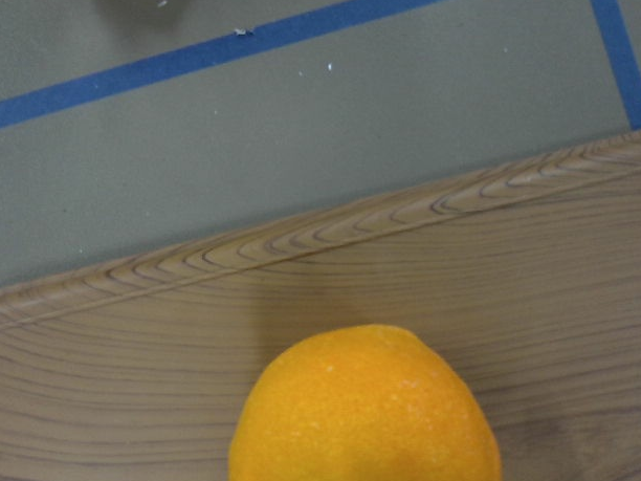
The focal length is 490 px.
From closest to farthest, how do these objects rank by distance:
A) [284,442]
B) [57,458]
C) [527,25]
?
1. [284,442]
2. [57,458]
3. [527,25]

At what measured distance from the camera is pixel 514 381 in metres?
0.168

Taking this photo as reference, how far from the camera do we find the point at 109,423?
16.6cm

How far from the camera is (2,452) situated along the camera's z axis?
166 mm

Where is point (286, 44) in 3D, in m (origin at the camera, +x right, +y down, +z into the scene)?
(-0.013, -0.074, 0.184)

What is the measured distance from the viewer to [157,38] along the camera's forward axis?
183mm

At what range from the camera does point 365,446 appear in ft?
0.391

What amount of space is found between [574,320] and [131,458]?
0.523 ft

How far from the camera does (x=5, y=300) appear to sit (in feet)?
0.556

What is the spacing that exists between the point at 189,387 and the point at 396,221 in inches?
3.60

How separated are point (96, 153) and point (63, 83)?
0.030 meters

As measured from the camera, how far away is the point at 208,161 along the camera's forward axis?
0.183 meters

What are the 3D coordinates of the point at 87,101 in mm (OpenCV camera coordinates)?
(-88, -53, 182)

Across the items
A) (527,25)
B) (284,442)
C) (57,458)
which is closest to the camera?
(284,442)

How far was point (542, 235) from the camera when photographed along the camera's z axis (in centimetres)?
17.0

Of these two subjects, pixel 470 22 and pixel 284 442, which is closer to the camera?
pixel 284 442

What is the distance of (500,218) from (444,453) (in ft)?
0.273

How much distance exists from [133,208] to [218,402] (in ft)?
0.255

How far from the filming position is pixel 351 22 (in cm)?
18.5

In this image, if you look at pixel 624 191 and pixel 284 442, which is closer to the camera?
pixel 284 442

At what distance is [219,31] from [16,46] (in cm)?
7.7

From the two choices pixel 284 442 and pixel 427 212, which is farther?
pixel 427 212

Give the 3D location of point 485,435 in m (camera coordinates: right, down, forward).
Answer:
(0.046, 0.054, 0.136)
